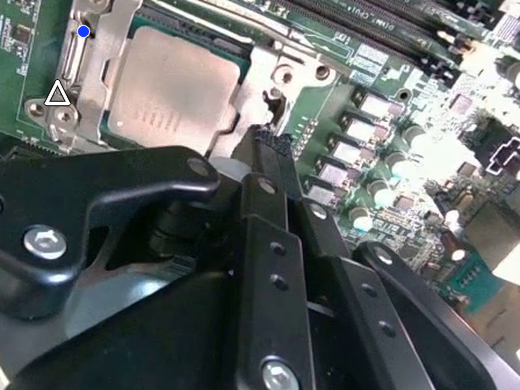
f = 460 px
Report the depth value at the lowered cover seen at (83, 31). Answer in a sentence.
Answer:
The range from the camera to the lowered cover seen at (83, 31) is 0.150 meters.
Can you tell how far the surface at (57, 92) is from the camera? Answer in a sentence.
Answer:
From where the picture was taken, the surface at (57, 92) is about 0.162 meters away.
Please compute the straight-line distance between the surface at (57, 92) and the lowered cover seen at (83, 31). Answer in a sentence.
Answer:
A straight line from the surface at (57, 92) to the lowered cover seen at (83, 31) would be 0.026 meters long.
